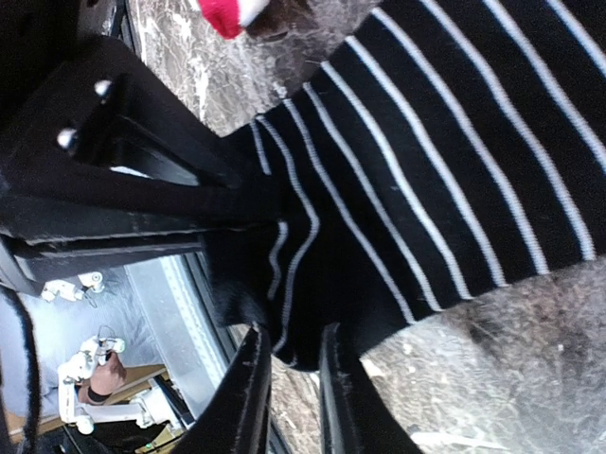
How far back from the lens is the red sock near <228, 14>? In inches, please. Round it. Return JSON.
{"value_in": 4}
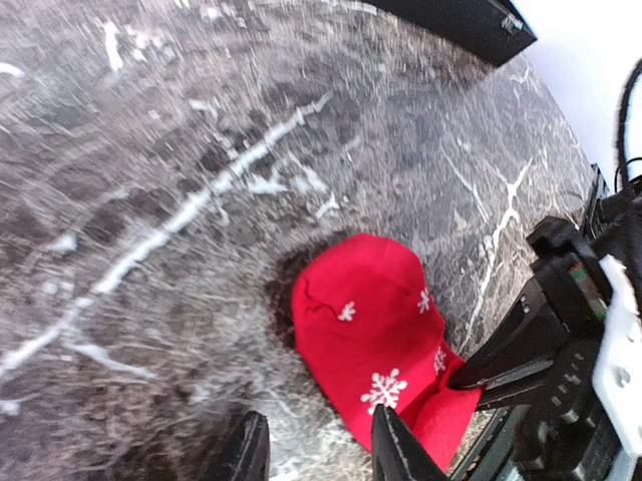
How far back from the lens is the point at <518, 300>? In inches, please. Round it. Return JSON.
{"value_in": 7}
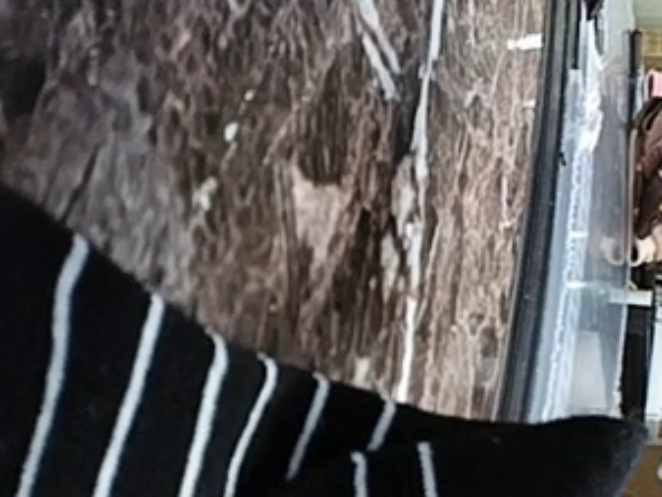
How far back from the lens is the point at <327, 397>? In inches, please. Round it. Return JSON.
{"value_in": 4}
